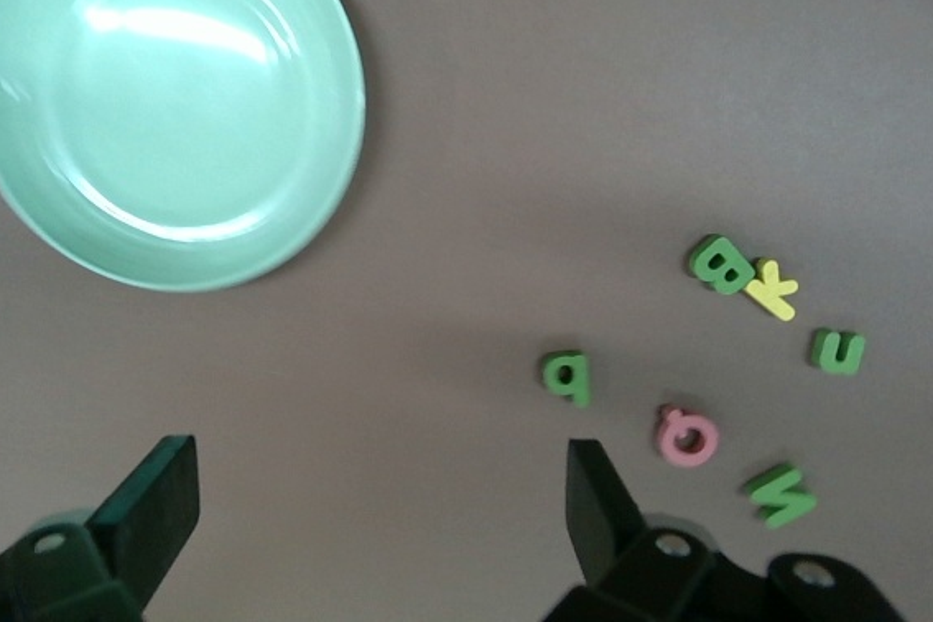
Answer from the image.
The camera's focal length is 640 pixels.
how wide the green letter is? 28 mm.
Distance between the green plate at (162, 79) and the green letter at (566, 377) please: 279 mm.
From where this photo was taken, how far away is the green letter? 370 mm.
